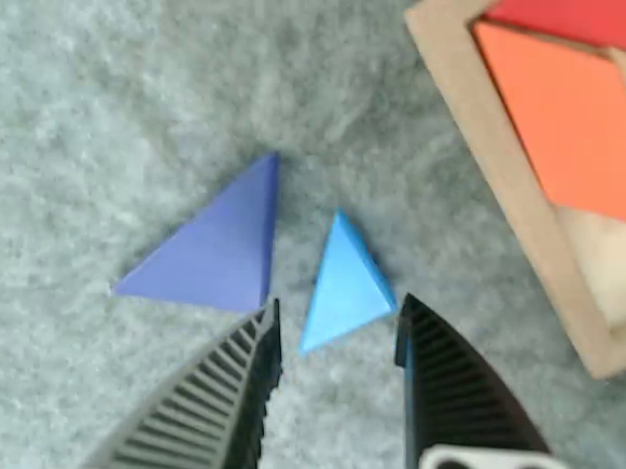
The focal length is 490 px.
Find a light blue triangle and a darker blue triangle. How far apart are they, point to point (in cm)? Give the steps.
Light blue triangle: at (352, 295), depth ≈ 14.2 cm
Darker blue triangle: at (214, 263), depth ≈ 13.6 cm
Difference in the image plane ≈ 4.0 cm
Depth difference = 14.2 − 13.6 = 0.6 cm
Distance = √(difference in the image plane² + depth difference²) = √(4.0² + 0.6²) = 4.0 cm
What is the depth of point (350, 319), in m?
0.145
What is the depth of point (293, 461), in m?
0.175
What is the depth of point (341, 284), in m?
0.141
